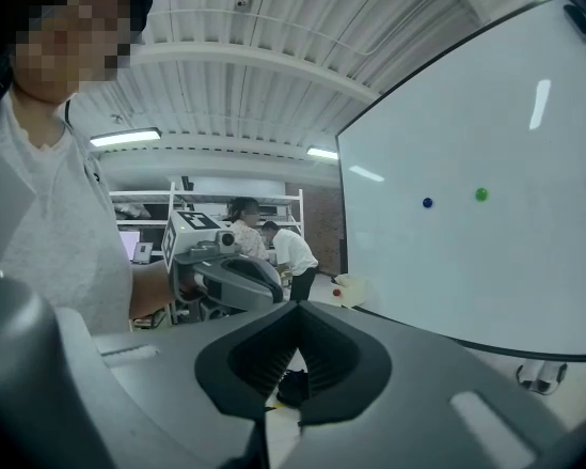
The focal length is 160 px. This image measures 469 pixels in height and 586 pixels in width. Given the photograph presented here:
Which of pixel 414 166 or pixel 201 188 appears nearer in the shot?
pixel 414 166

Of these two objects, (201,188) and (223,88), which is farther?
(201,188)

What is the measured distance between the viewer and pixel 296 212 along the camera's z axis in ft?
10.794

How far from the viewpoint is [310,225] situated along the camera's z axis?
3.727m

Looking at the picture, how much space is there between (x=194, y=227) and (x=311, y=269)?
62.70 inches

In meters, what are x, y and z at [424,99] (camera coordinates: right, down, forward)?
(0.409, -0.422, 0.316)

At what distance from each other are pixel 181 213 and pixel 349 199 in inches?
25.87

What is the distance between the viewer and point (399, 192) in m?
0.460

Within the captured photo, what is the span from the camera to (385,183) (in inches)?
20.08

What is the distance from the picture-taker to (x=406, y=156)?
0.420m

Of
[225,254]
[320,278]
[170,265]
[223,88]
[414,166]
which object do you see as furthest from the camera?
[320,278]

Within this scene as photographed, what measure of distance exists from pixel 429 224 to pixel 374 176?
28.3 centimetres

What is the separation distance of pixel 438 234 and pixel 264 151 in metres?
2.603

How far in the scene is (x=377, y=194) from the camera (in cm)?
55.2

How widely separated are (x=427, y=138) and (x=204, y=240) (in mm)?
613

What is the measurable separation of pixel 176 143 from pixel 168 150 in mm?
339

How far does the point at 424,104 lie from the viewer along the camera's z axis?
0.321 meters

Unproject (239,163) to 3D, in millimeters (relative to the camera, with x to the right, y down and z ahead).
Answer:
(-913, -1178, 2527)

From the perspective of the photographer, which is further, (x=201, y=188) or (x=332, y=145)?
(x=201, y=188)

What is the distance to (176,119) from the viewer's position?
5.170ft

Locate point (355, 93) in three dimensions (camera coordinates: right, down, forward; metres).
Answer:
(0.643, -1.478, 1.270)

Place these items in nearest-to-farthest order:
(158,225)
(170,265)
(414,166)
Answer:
1. (170,265)
2. (414,166)
3. (158,225)

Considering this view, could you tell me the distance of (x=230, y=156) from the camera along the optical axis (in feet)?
8.073
